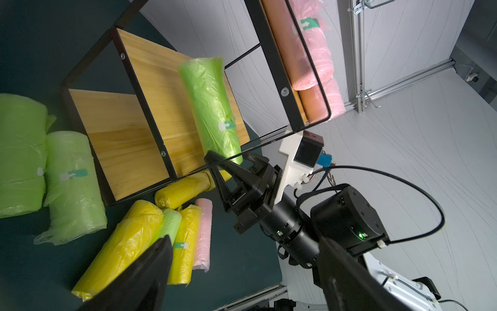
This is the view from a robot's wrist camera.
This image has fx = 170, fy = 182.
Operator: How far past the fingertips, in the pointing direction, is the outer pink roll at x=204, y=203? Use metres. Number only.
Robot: 0.281
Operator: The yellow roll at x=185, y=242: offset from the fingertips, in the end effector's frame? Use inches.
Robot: 4.9 left, 9.2 down, 7.0 forward
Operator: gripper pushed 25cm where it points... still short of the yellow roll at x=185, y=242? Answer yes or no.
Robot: no
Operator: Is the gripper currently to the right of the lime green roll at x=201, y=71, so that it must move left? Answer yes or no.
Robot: yes
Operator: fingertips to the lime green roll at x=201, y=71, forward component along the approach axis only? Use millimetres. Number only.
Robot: 210
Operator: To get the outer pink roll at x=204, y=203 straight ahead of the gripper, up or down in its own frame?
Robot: down
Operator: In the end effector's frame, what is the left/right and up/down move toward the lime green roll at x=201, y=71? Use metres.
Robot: 0.065 left, 0.069 up
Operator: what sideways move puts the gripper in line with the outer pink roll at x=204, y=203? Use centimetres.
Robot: 10.6 left
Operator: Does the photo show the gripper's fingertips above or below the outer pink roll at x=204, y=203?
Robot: below
